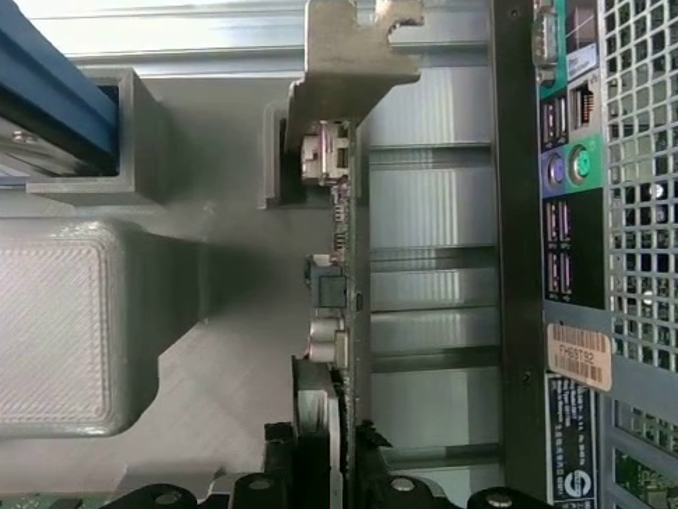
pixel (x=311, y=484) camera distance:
5.1 inches
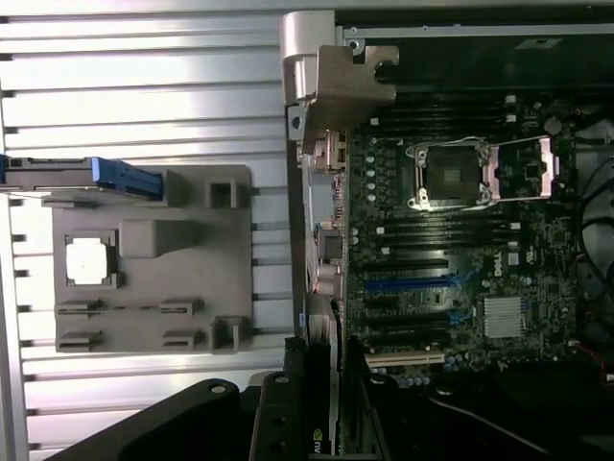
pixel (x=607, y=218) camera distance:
17.0 inches
